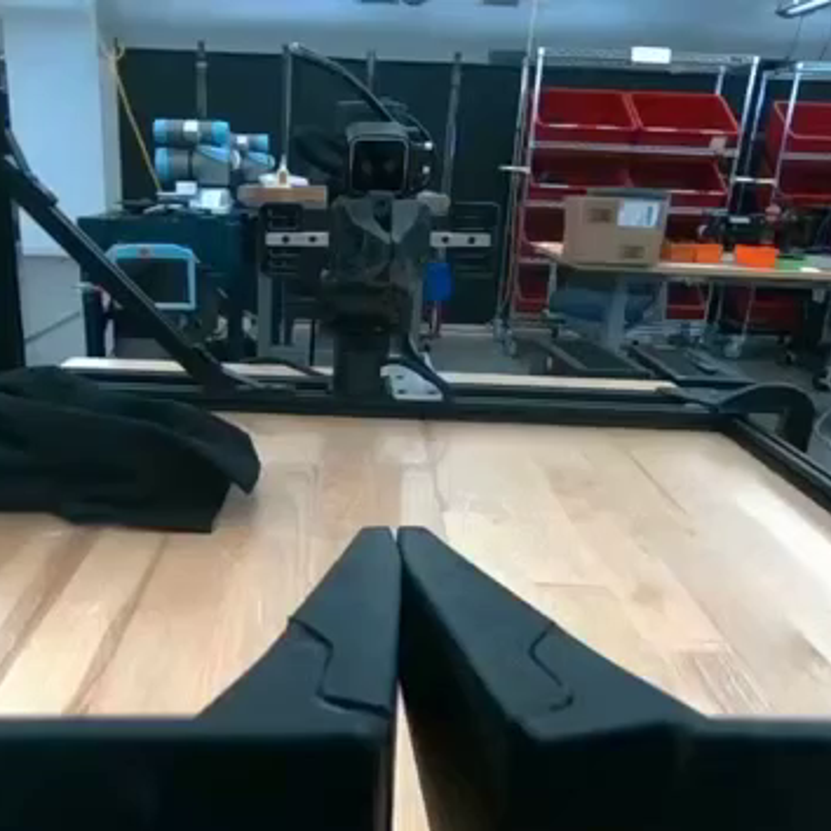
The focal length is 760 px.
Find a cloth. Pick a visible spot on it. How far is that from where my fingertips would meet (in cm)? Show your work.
Where the fingertips would meet: at (397, 559), depth ≈ 10.9 cm
Cloth: at (34, 442), depth ≈ 51.3 cm
Forward = object depth - fingertip depth = 51.3 - 10.9 = 40.4 cm
Right of the fingertips ≈ -20.7 cm
Down from the fingertips ≈ -1.0 cm
Distance = √(forward² + right² + down²) = √(40.4² + (-20.7)² + (-1.0)²) = 45.4 cm
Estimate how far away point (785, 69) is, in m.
3.75
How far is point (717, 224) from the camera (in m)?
3.13
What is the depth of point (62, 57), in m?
4.14
